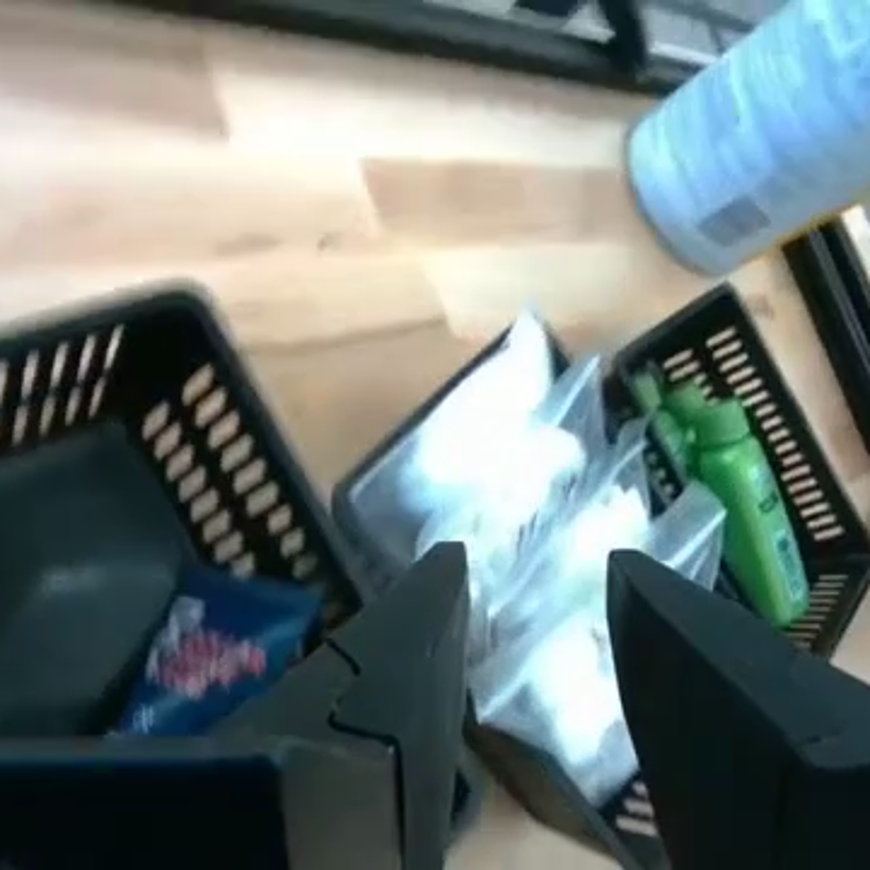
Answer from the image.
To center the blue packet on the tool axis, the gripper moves 7.1 cm left and 5.9 cm down.
